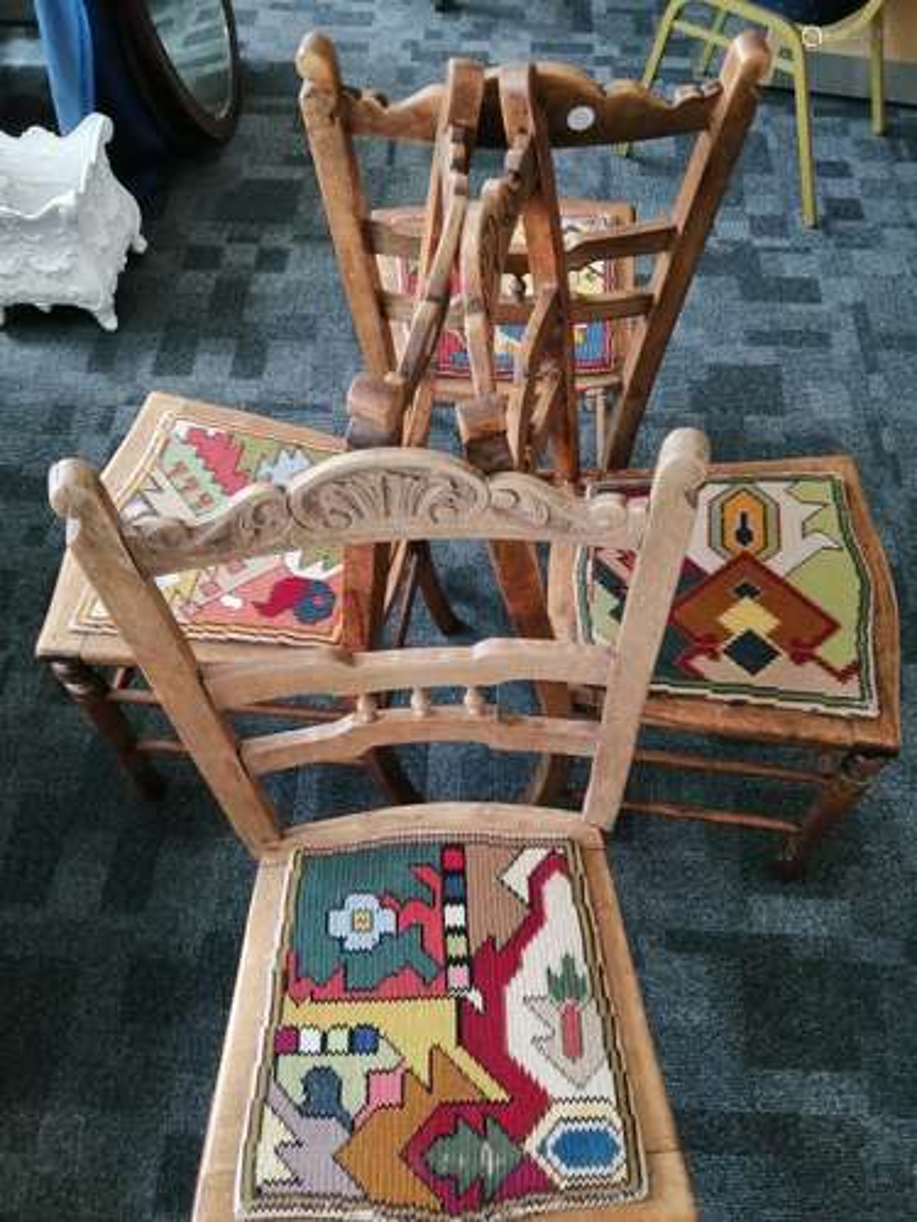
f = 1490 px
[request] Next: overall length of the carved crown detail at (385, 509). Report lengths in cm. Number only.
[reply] 36
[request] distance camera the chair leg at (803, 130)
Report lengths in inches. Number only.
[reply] 94
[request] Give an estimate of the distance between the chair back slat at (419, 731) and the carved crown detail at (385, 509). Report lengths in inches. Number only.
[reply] 10
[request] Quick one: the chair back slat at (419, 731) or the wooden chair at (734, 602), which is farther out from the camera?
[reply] wooden chair
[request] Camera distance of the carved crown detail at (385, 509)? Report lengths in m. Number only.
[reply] 1.05
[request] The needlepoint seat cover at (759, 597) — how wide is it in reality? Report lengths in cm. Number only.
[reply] 30
